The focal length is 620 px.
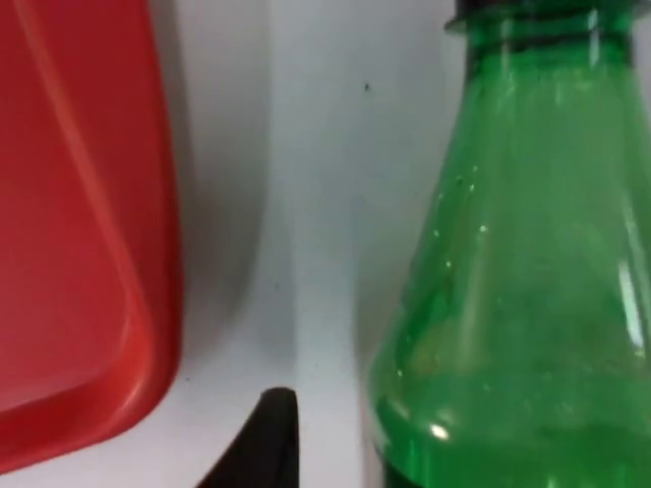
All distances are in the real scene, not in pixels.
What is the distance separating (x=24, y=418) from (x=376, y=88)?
0.362ft

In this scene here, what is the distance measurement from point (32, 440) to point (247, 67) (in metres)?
0.10

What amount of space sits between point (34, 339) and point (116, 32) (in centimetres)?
7.4

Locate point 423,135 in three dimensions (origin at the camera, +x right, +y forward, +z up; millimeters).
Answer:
(22, 137, 28)

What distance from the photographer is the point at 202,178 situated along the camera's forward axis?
14.1cm

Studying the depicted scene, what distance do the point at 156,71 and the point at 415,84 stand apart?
0.180ft

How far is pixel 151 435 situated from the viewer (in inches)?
5.94

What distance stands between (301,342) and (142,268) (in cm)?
4.1

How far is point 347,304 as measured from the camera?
0.14 m

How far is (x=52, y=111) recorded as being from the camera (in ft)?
0.46

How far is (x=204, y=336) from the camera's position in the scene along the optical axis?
0.481ft

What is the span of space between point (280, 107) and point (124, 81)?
0.04 m

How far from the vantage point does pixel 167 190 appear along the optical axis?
0.12 m

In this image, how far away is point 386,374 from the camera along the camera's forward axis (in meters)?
0.14

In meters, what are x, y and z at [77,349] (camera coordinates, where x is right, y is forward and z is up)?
(-0.057, 0.144, -0.020)

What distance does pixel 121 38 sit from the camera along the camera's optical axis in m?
0.12

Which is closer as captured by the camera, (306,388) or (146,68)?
(146,68)

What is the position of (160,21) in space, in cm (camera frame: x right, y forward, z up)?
(-3.6, 13.6, 5.2)

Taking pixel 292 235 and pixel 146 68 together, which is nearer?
pixel 146 68

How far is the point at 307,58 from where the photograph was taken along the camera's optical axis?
0.14m

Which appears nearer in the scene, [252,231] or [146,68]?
[146,68]
